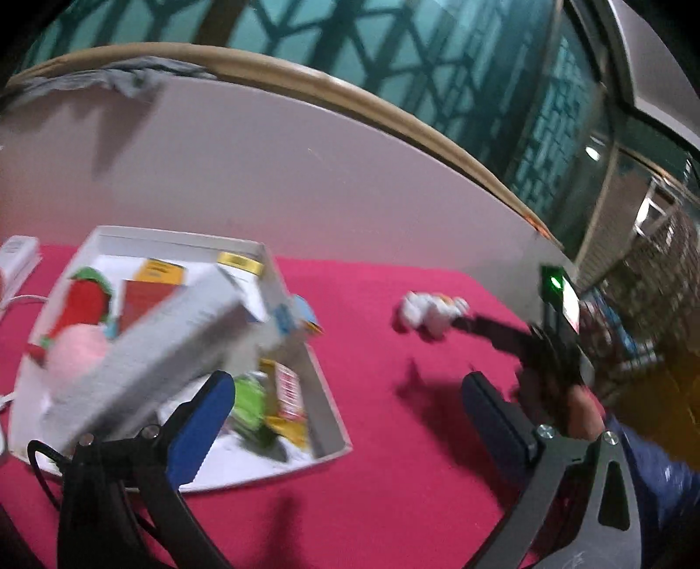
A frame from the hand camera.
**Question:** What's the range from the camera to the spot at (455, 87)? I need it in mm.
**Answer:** 610 millimetres

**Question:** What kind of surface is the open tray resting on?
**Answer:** A bright pink tabletop

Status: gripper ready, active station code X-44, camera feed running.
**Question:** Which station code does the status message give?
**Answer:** X-44

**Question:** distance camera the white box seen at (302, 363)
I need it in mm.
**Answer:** 235 millimetres

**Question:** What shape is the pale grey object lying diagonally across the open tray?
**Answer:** Long and rectangular

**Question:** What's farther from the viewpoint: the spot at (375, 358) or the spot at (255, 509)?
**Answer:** the spot at (375, 358)

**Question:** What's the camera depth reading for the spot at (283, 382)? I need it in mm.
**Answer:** 194 millimetres

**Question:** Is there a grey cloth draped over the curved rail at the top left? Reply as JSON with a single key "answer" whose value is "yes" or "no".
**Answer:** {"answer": "yes"}

